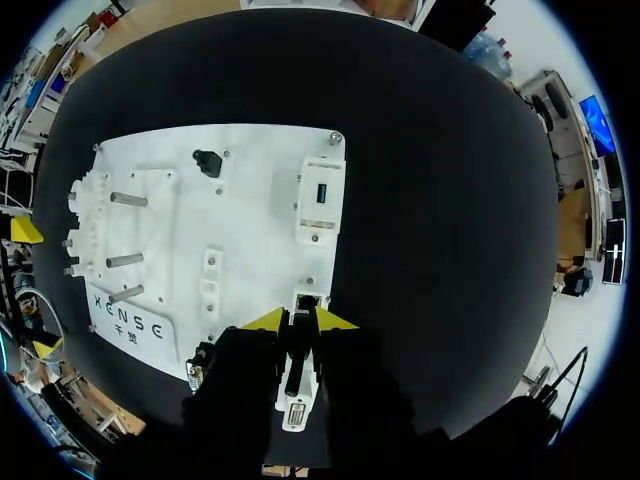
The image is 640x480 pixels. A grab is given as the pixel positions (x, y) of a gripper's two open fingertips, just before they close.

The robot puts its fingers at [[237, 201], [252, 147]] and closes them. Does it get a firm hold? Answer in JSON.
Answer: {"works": false, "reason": "misses"}

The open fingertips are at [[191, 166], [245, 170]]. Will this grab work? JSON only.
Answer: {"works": true}

